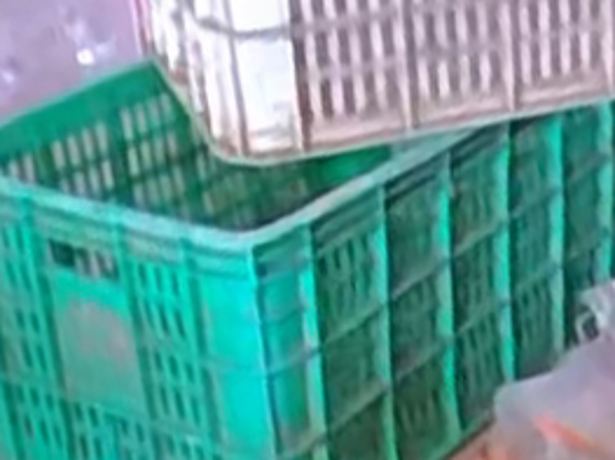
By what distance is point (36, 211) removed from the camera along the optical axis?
1182 millimetres

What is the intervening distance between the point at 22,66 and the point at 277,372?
1.653 ft

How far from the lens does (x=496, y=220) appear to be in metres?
1.291

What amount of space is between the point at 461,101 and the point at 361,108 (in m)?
0.076

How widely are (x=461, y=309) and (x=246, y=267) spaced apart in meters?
0.247

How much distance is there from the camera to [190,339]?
1159 mm

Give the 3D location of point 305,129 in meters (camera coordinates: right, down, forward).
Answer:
(-0.001, -0.071, 1.204)

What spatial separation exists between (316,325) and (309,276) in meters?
0.039

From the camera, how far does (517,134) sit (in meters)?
1.280

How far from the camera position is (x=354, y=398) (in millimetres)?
1210

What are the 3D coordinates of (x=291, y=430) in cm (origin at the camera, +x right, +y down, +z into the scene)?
(-1.0, 13.4, 115.4)

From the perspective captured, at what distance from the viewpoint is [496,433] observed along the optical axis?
1293 millimetres

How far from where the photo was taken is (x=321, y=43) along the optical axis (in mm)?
1199

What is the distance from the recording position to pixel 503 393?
1.333 m

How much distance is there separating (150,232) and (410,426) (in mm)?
270

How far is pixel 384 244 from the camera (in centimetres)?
118.4

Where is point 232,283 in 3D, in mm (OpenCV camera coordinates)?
(-48, 34, 1114)
